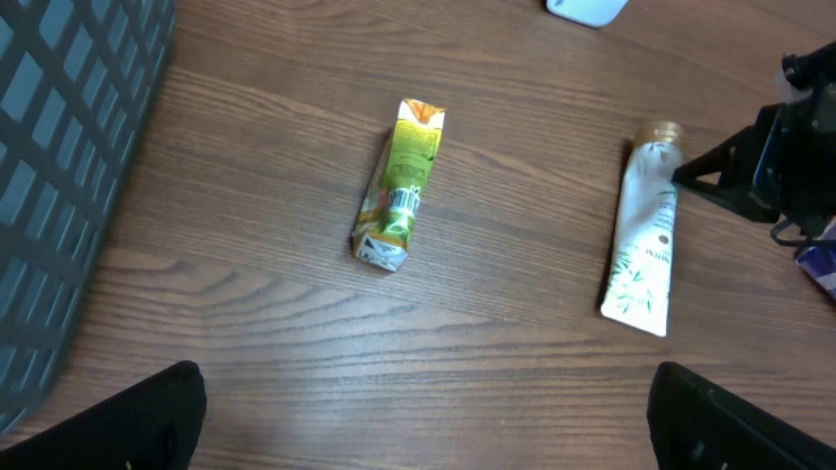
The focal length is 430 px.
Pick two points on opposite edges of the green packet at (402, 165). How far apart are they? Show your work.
Real size ≈ 13.9 cm
Endpoints: (374, 264), (421, 102)
Size in the image = √((421 - 374)² + (264 - 102)²) = 169 px
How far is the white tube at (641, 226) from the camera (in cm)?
39.8
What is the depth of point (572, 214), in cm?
42.4
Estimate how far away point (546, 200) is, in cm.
42.0
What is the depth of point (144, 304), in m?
0.300
